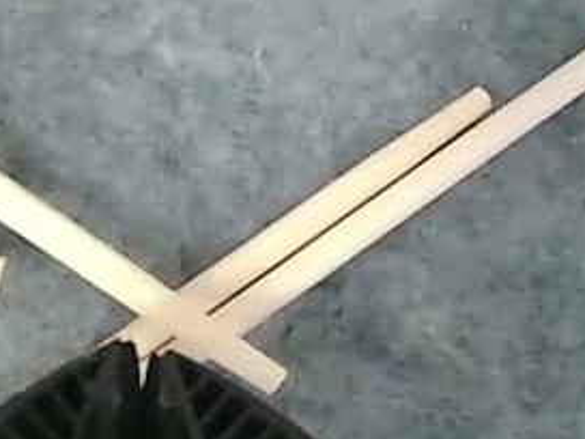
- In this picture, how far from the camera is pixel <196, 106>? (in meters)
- 0.156 meters
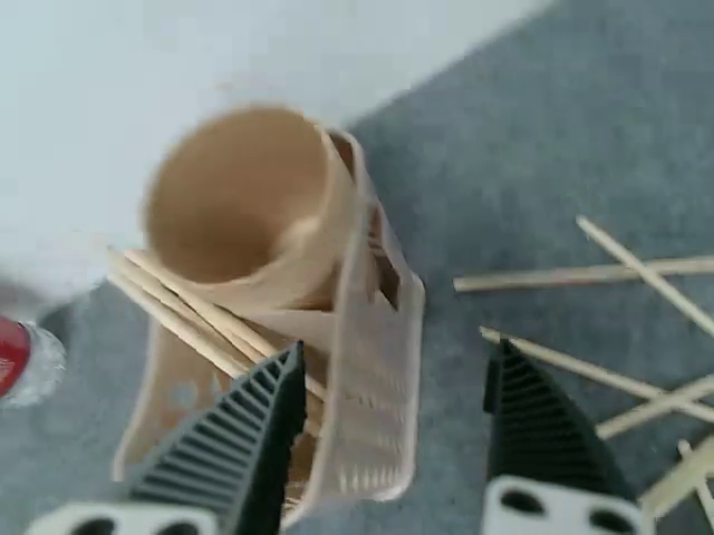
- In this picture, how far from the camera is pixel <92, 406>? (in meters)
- 0.332 meters
